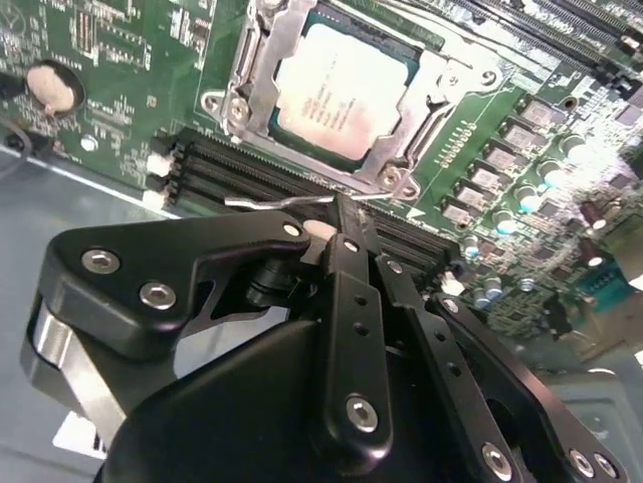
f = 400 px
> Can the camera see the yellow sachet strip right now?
Nope.
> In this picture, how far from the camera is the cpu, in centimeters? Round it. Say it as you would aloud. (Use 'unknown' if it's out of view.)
Fifteen centimetres.
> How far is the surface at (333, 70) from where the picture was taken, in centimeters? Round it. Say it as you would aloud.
Fifteen centimetres.
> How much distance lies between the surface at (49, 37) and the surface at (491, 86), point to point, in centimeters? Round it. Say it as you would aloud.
Eighteen centimetres.
